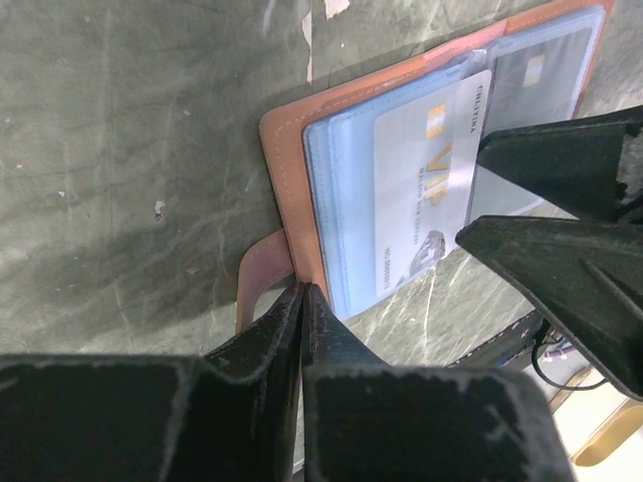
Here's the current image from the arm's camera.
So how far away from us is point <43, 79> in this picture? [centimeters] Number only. 8.0
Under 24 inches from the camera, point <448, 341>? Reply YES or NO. YES.
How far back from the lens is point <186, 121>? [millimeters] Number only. 100
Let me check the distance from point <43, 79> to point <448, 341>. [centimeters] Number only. 27.5
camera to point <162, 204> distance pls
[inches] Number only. 4.3
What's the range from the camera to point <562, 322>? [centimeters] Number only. 13.1
